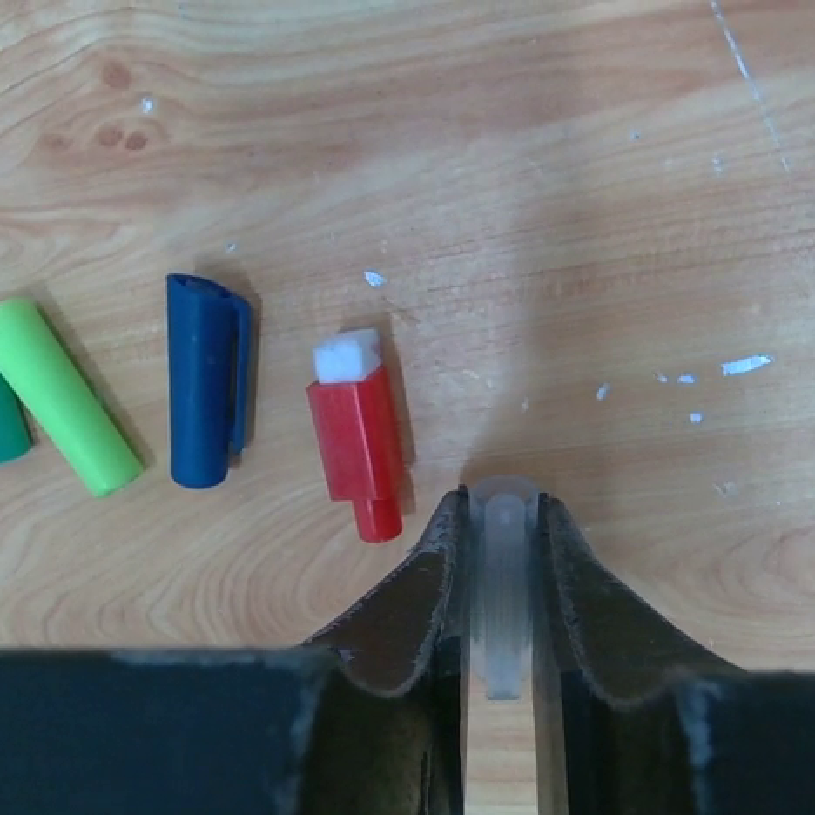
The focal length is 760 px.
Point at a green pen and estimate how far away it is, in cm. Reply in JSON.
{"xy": [16, 340], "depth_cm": 14.5}
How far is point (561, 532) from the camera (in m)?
0.121
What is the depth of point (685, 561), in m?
0.151
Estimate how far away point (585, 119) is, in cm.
12.6
